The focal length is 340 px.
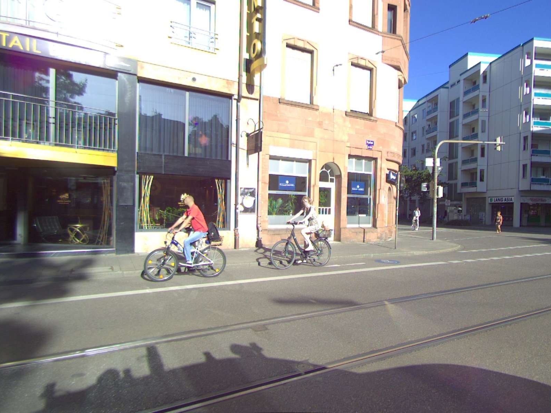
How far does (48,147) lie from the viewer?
8699 mm

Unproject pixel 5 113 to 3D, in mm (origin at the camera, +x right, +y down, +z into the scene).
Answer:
(-6863, -2281, 9027)

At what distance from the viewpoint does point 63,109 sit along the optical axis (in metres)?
9.54

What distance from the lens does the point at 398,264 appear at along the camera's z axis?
8.78 meters

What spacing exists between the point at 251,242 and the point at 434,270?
5.96 meters

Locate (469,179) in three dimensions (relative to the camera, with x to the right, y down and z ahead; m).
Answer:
(23.39, -3.08, 39.68)

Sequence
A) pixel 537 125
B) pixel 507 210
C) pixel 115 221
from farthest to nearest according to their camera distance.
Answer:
pixel 507 210, pixel 537 125, pixel 115 221

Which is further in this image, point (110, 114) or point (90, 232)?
point (90, 232)

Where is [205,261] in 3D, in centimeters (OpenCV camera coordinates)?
(-153, 115, 751)

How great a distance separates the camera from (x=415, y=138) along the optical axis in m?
55.9

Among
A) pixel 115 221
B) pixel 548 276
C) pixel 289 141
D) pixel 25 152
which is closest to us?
pixel 548 276

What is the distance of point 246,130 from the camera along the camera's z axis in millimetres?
11467

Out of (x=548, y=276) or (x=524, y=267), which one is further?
(x=524, y=267)

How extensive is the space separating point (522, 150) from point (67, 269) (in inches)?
1580

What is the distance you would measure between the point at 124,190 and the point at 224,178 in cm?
304

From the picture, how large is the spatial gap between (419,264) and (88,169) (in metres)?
11.5

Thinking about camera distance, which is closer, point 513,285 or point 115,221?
point 513,285

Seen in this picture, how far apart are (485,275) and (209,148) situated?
858 cm

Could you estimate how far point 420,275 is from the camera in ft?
24.2

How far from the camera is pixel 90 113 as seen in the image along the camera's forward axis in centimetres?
950

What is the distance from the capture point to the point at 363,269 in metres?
8.06

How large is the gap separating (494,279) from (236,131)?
8.27 meters

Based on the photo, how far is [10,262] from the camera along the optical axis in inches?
309
